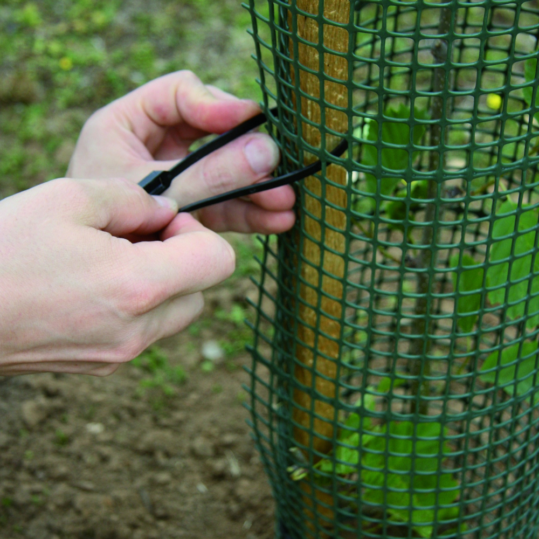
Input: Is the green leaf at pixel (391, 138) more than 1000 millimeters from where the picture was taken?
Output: No.
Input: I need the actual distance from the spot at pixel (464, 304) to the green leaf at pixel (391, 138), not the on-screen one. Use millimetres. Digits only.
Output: 100
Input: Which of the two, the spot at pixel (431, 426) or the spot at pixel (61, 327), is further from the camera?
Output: spot at pixel (431, 426)
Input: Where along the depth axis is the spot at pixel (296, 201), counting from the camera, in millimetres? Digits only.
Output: 565
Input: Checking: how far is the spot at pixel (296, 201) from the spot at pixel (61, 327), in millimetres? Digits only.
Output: 154
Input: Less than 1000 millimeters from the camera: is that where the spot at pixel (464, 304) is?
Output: Yes.
